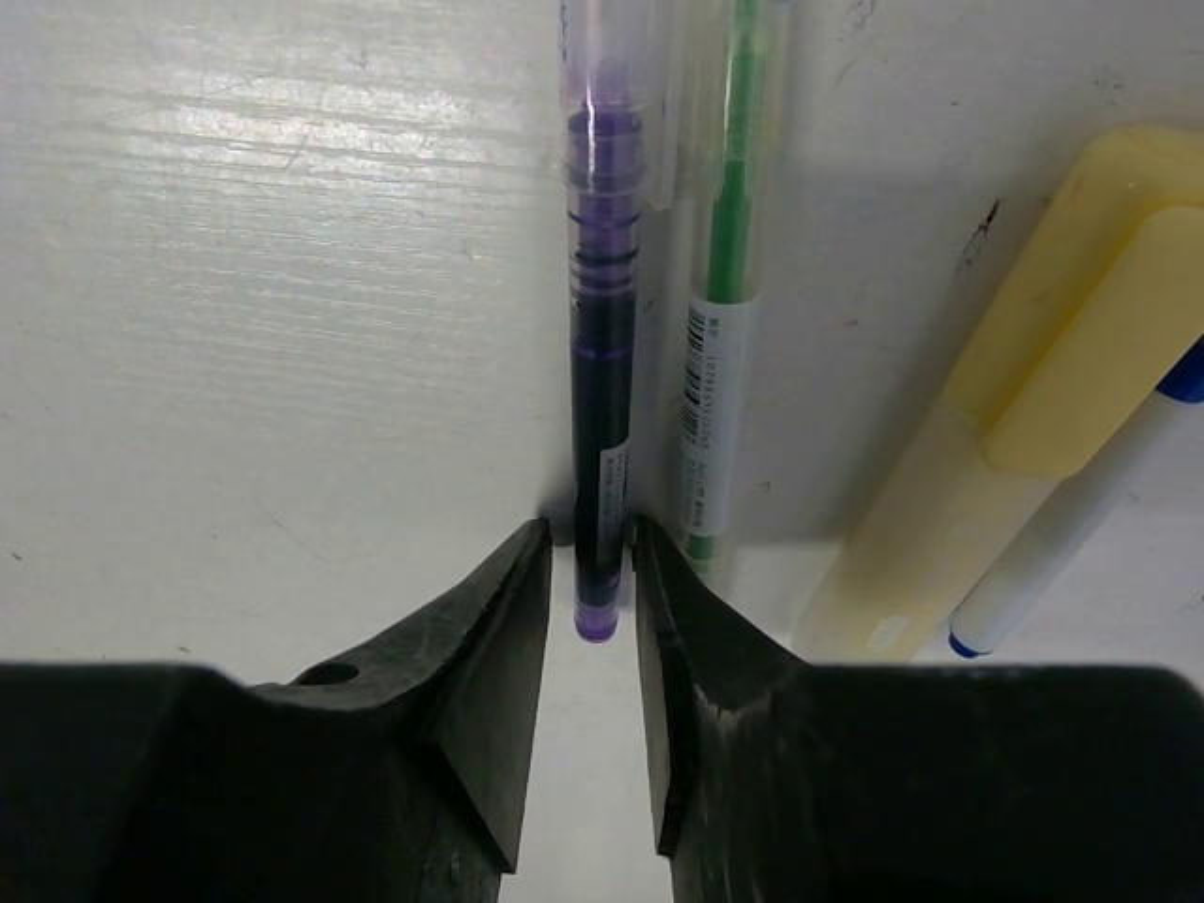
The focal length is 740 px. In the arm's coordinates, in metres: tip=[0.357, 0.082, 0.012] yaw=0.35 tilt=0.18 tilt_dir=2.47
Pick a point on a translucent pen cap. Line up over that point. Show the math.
Translucent pen cap: pixel (621, 46)
Going straight down, the gripper lands at: (590, 539)
Offset right in the image ≈ 0.007 m
Offset up in the image ≈ 0.091 m
Image right, in the arm's axes = (cos(yaw), sin(yaw)) = (cos(0.35), sin(0.35)) = (0.939, 0.343)
Image up, in the arm's axes = (-sin(yaw), cos(yaw)) = (-0.343, 0.939)
Move = offset right · image right + offset up · image up = 0.007 · (0.939, 0.343) + 0.091 · (-0.343, 0.939) = (-0.025, 0.088) m
New position = tip + move = (0.357, 0.082) + (-0.025, 0.088) = (0.332, 0.170) m
Length of the move = √((-0.025)² + 0.088²) = 0.091 m
Lined up before the move (within 0.02 m)? 0.091 ≥ 0.02, so no
